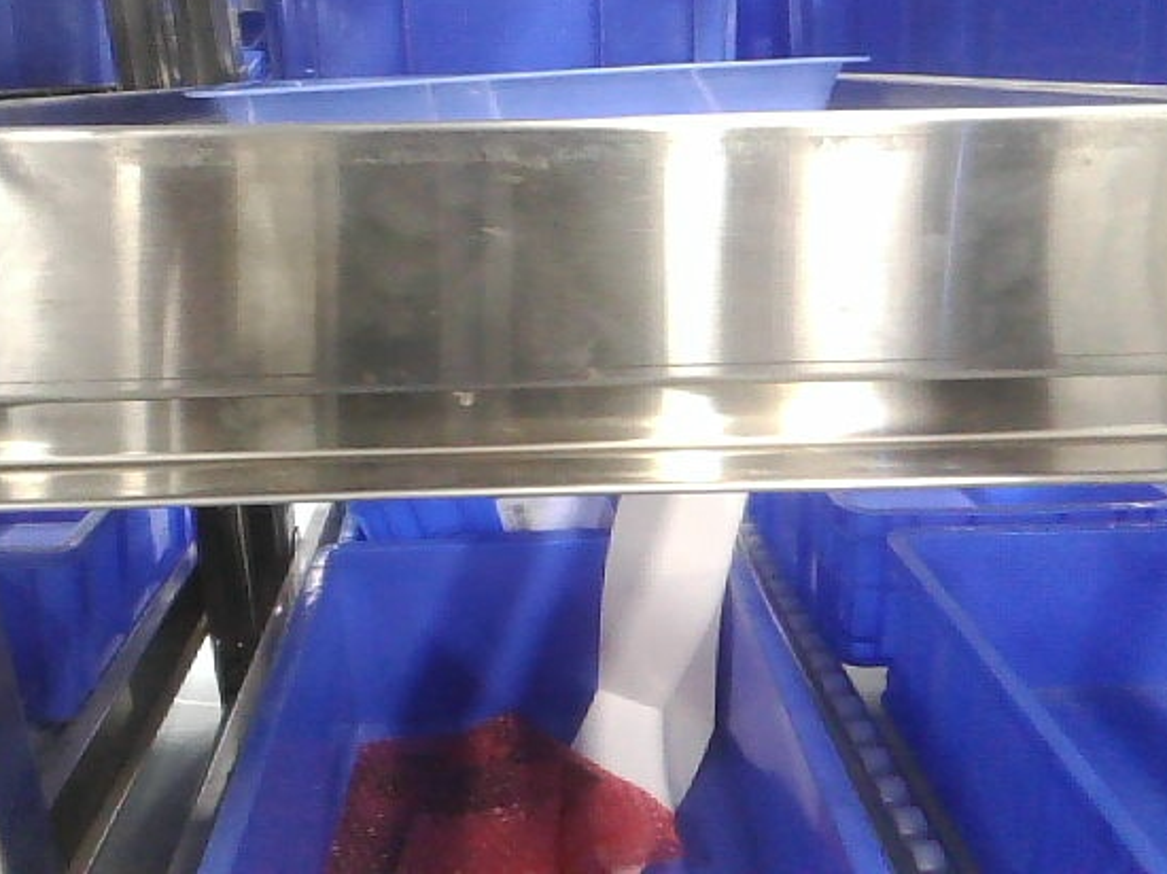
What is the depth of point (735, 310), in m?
0.269
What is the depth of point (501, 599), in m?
0.891
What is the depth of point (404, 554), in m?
0.890
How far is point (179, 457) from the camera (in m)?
0.306
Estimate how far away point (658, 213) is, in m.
0.261
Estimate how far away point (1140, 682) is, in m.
0.932
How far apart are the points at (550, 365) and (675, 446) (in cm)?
5.8
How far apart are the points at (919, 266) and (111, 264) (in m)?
0.205
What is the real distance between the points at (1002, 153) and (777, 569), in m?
0.986
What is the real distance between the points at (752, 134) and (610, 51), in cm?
51.3
